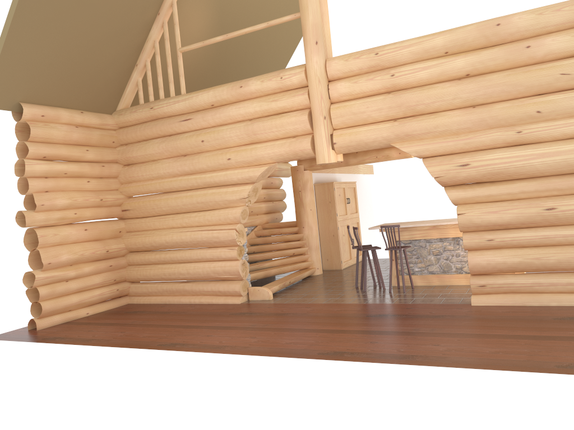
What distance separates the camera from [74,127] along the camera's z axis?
10.5 meters

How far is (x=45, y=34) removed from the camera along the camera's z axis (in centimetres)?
909

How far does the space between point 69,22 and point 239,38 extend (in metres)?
5.10

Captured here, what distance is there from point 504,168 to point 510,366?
3.54m

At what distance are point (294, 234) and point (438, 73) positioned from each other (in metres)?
6.19

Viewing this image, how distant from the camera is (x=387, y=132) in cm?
854

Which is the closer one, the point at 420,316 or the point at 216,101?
the point at 420,316

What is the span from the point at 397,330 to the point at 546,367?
2.21 m

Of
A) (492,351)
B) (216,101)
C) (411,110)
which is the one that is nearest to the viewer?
(492,351)

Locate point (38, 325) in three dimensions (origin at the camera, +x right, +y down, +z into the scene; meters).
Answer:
(-4.76, 2.12, 9.52)

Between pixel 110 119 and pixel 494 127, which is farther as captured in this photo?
pixel 110 119

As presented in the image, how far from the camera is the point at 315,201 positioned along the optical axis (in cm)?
1378

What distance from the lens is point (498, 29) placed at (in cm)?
767

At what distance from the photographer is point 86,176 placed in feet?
35.1

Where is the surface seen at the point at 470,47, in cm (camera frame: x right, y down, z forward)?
(294, -269, 796)

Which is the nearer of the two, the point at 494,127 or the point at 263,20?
the point at 494,127

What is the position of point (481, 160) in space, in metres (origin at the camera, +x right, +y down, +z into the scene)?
(3.06, -0.85, 7.83)

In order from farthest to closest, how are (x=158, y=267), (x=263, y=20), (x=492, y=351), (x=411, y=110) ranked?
(x=263, y=20)
(x=158, y=267)
(x=411, y=110)
(x=492, y=351)

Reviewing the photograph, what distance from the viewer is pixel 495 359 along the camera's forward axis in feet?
17.9

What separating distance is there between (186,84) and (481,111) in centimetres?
781

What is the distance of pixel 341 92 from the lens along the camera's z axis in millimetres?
8947

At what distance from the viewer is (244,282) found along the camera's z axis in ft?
33.8

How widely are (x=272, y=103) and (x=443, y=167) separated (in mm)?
3493
